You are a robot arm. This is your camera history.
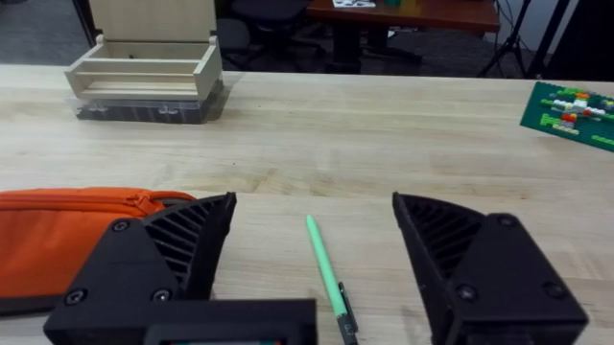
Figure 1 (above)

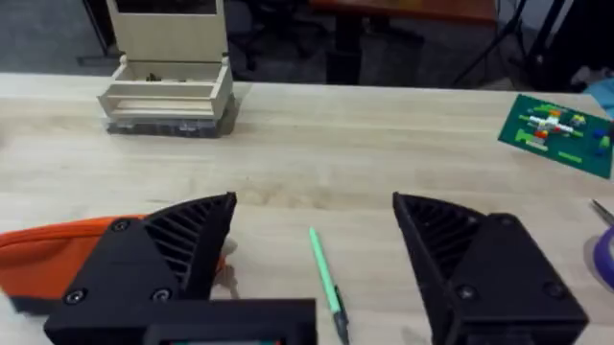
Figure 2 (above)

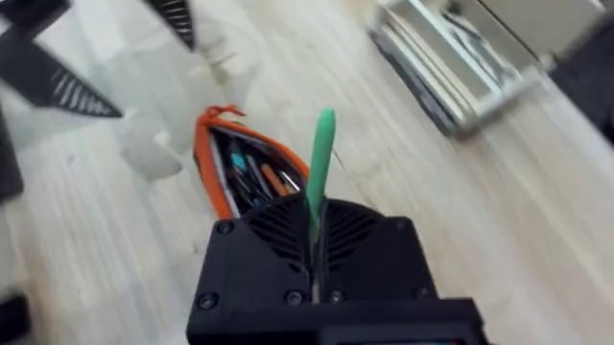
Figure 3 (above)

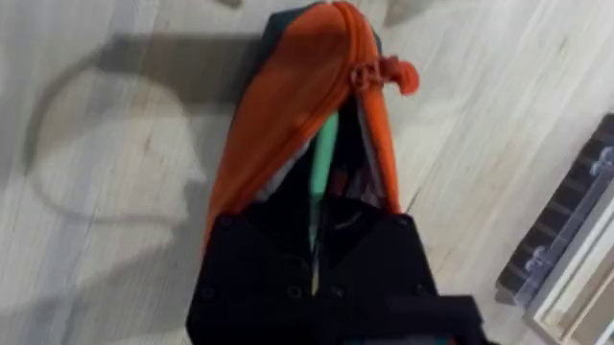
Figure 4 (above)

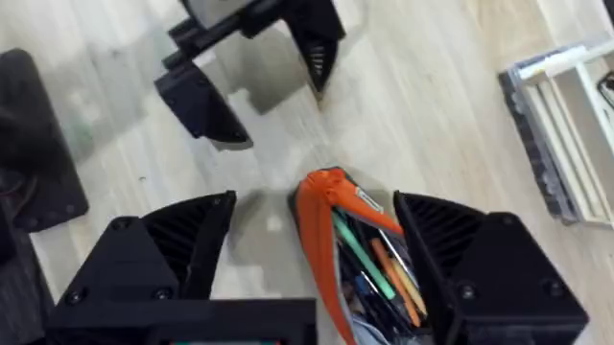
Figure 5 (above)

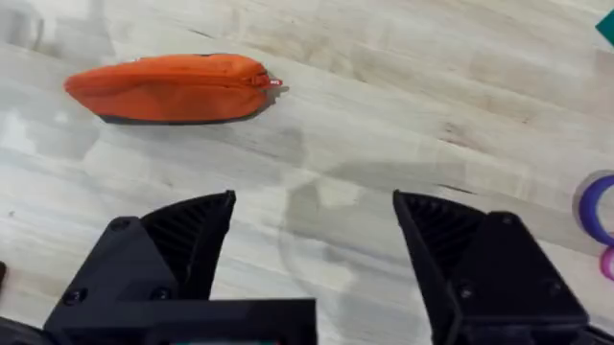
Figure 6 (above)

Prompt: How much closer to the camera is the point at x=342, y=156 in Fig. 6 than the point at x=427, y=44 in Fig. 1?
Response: 269.6cm.

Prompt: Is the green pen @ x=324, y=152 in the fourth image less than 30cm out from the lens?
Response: Yep.

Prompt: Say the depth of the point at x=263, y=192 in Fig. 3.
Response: 40.7cm.

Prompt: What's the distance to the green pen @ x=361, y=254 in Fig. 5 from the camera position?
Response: 38.2cm.

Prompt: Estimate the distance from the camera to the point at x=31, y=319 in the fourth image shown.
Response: 26.2cm.

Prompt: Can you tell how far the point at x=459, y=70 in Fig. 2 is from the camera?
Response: 260.3cm.

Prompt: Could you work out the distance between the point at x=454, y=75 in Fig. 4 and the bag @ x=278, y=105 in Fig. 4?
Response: 15.4cm.

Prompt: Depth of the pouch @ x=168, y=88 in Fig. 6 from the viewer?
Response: 40.1cm.

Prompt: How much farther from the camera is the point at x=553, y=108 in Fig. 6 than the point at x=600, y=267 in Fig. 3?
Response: 6.7cm.

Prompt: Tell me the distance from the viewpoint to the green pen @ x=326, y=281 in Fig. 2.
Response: 39.8cm.

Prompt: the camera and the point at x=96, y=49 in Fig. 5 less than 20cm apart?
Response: Nope.

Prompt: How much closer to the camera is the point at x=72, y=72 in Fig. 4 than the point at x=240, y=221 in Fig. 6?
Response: 26.3cm.

